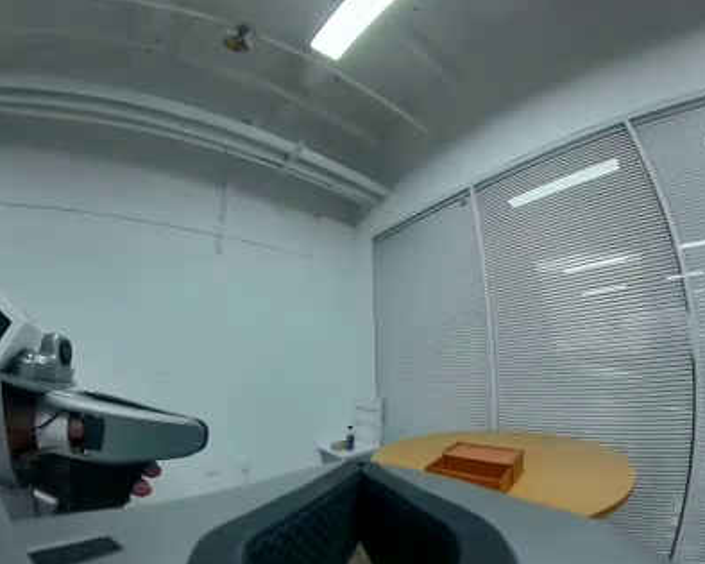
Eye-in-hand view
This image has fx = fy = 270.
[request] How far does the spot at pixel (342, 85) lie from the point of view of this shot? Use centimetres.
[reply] approx. 248.3 centimetres
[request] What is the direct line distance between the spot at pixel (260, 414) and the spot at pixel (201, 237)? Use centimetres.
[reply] approx. 150.7 centimetres
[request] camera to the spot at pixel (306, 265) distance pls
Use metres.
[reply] approx. 2.581 metres
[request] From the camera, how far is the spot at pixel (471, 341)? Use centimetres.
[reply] approx. 169.6 centimetres
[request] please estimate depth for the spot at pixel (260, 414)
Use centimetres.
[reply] approx. 193.6 centimetres
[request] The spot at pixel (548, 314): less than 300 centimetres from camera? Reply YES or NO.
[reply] YES
